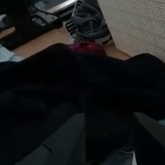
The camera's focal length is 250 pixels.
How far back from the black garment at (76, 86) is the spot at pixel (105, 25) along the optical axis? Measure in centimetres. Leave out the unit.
26.6
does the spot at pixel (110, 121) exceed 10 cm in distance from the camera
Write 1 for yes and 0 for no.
1
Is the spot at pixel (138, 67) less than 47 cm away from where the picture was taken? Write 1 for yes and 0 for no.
1
